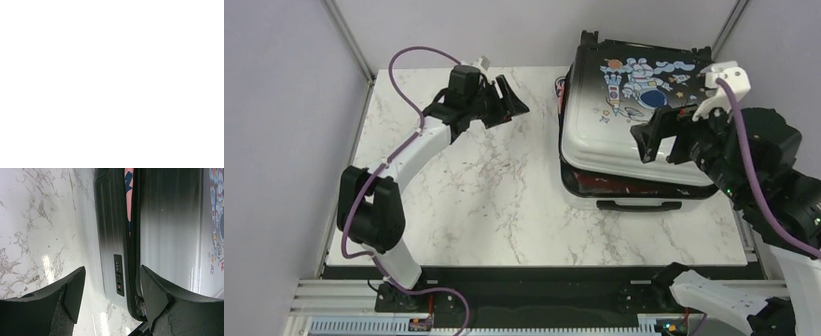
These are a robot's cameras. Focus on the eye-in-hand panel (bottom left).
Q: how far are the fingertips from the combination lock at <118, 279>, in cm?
17 cm, roughly.
